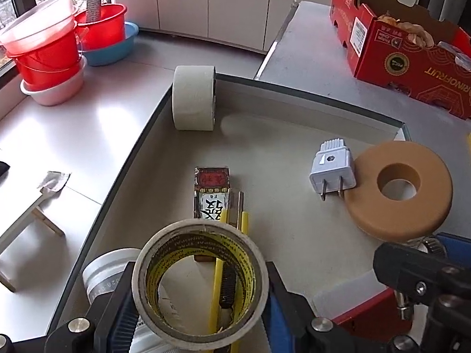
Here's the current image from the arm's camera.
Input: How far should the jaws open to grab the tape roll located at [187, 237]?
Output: ~1.8 inches
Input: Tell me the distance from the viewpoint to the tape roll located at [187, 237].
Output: ~4.3 inches
